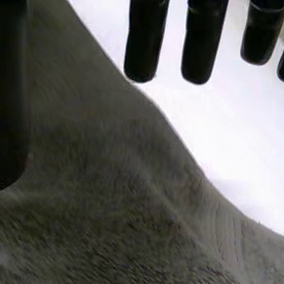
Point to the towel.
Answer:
[89, 266]

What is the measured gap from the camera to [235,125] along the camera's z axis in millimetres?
392

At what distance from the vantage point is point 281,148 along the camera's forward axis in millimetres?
408

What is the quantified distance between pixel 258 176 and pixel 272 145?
0.07 metres

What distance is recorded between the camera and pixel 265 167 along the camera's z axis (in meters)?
0.36

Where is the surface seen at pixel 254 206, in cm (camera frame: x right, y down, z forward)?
(9.8, 5.6, 31.4)

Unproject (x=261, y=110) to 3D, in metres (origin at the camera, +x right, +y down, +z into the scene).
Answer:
(0.146, -0.038, 0.448)

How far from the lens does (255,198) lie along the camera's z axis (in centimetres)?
32.2

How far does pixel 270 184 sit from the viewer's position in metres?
0.35

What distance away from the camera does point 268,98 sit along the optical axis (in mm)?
485

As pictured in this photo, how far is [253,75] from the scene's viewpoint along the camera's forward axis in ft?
1.69

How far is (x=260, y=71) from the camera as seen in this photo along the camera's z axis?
0.54 meters
